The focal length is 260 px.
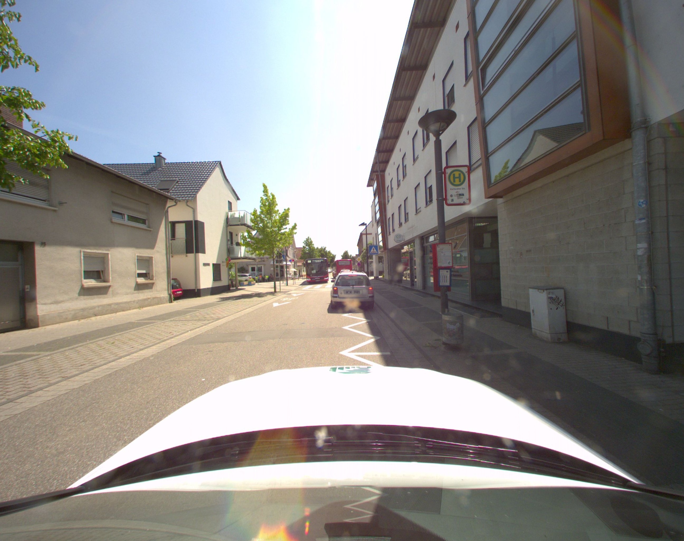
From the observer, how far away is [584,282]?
4340 millimetres

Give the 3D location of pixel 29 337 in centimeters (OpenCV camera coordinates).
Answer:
(-892, 190, 719)

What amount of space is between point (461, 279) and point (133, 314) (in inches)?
538

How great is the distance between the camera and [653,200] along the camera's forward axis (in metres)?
3.35

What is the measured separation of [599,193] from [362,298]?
6.80 metres

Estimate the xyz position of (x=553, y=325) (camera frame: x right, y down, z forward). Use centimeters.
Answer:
(386, 104, 478)

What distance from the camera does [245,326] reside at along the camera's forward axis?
7.60 meters

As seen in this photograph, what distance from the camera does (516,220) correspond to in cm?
597

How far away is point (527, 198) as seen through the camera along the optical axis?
5.59 metres

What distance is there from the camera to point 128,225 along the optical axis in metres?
12.0

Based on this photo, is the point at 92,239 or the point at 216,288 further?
the point at 216,288

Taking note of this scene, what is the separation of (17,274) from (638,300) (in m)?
15.1

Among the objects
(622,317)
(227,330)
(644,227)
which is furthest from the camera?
(227,330)

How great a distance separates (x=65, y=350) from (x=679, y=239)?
11121 millimetres

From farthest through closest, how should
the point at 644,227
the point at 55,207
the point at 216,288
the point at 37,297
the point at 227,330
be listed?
the point at 216,288
the point at 55,207
the point at 37,297
the point at 227,330
the point at 644,227

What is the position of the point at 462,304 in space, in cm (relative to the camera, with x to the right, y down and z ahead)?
(417, 127, 926)

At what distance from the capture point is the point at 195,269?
17.9m

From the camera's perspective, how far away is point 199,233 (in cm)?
1818

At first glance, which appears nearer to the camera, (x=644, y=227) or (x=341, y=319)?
(x=644, y=227)

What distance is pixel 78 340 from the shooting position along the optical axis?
6777mm

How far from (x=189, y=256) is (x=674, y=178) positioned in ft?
69.4

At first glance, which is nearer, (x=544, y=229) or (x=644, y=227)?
(x=644, y=227)

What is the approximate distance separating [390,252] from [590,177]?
19.1 metres
